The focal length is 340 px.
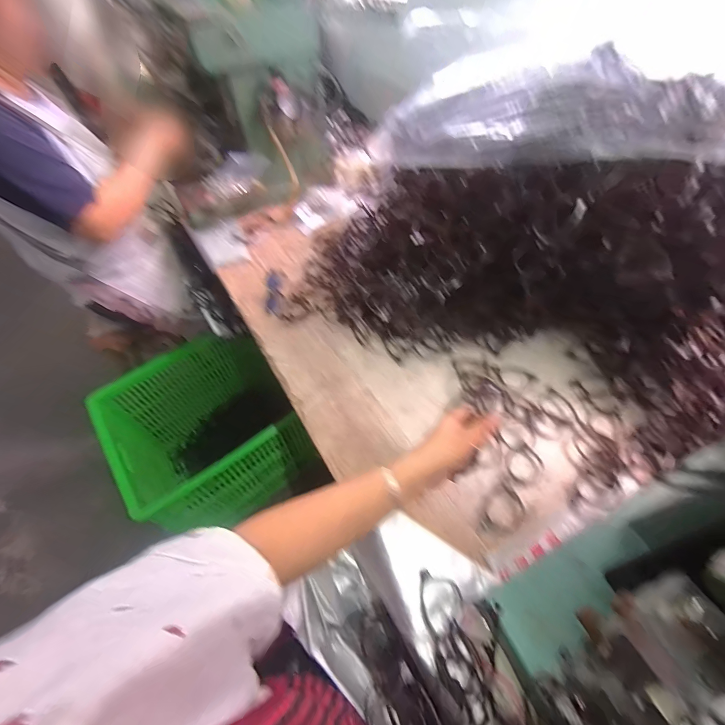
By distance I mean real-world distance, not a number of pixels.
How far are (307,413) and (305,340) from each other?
187 millimetres

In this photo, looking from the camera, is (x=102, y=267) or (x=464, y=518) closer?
(x=464, y=518)

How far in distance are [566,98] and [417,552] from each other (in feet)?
2.01

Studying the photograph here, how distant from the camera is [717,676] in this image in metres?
0.23

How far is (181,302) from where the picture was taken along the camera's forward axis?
3.957 ft

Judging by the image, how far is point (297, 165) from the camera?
1116 mm

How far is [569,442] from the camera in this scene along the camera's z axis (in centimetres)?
58.8

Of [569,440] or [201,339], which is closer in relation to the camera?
[569,440]

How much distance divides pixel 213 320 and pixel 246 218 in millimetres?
388

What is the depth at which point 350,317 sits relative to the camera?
30.07 inches

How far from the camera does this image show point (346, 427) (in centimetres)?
60.4

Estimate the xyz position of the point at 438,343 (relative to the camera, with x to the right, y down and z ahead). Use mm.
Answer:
(159, -40, 710)

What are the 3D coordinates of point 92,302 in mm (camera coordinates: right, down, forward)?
(-929, -206, 1171)

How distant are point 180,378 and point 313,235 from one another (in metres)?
0.94

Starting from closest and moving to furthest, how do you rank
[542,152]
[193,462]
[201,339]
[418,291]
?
[542,152], [418,291], [201,339], [193,462]

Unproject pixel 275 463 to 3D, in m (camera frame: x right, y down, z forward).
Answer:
(-0.320, 0.369, 1.249)

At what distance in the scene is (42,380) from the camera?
6.722ft

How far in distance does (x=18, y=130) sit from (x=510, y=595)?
144.0 cm

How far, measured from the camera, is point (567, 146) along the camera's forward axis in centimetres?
43.7

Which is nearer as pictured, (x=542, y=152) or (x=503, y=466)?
(x=542, y=152)

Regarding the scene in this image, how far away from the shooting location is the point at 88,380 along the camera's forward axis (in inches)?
82.69

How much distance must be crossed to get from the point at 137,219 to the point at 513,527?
1286 millimetres

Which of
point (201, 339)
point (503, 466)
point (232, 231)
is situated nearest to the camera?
point (503, 466)
